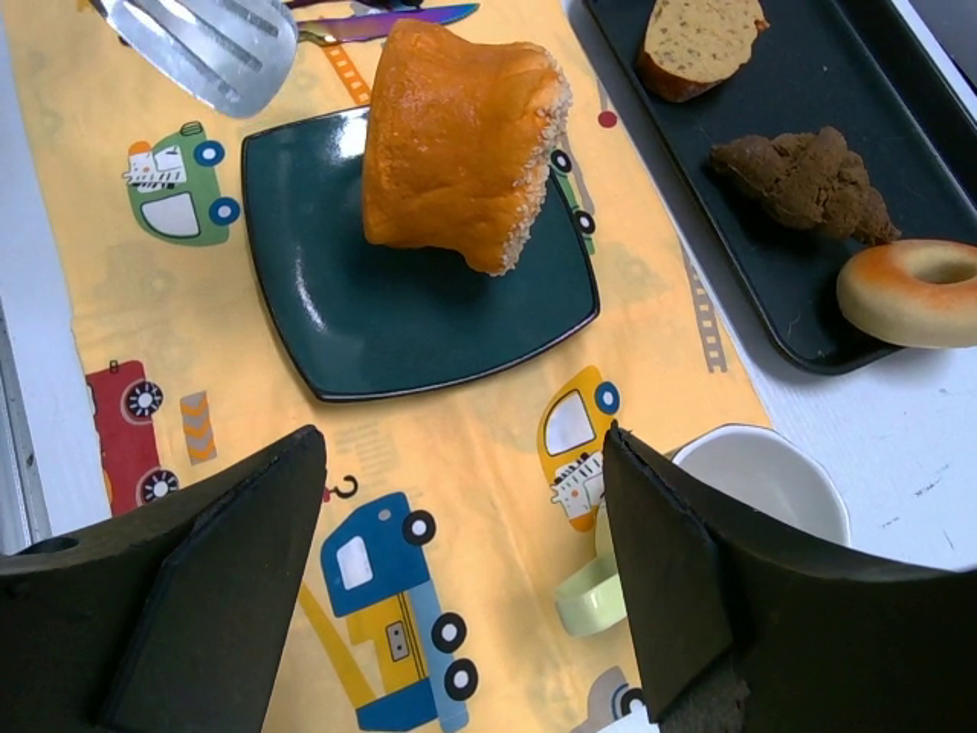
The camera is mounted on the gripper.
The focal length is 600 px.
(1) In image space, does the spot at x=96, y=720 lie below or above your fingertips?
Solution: The spot at x=96, y=720 appears below the fingertips in the shot.
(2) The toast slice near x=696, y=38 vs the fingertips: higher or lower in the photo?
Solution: In the photo, the toast slice near x=696, y=38 appears higher than the fingertips.
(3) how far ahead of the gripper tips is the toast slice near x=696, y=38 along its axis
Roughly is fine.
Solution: Approx. 37 cm.
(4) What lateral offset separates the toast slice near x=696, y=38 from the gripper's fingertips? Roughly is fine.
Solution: Maybe 15 cm to the right.
